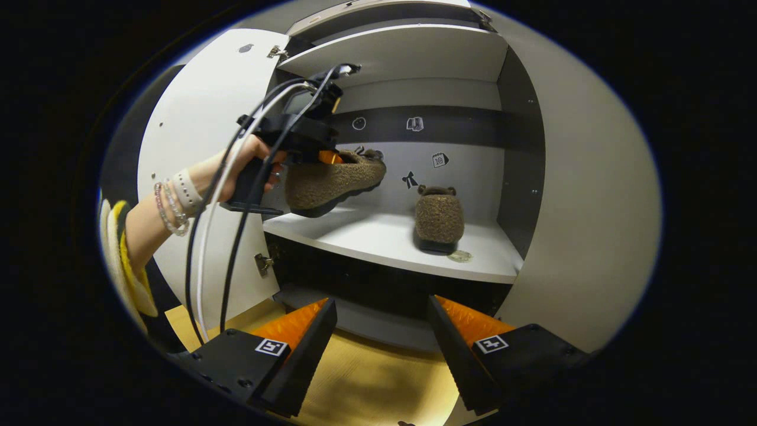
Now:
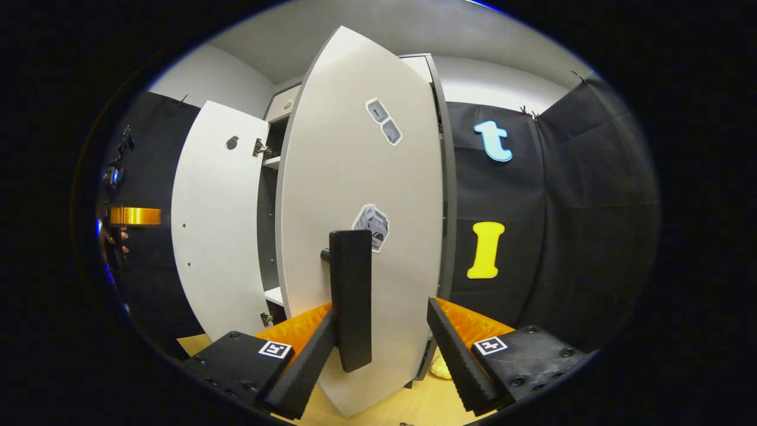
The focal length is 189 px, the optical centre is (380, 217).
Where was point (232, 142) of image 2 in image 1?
[246, 47]
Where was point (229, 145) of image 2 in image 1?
[242, 50]
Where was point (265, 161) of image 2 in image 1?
[280, 62]
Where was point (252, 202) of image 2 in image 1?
[259, 102]
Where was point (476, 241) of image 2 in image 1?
hidden
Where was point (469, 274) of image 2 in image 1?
hidden
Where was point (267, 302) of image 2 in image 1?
[266, 236]
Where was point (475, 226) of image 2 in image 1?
hidden
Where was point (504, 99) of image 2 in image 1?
out of view
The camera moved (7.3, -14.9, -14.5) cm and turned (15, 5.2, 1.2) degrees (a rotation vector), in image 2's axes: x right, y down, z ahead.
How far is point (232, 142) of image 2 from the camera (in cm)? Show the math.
In image 1: (246, 47)
Lens distortion: too large to triangulate
Depth: about 35.0 cm
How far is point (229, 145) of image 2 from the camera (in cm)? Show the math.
In image 1: (242, 50)
Lens distortion: too large to triangulate
Depth: about 34.4 cm
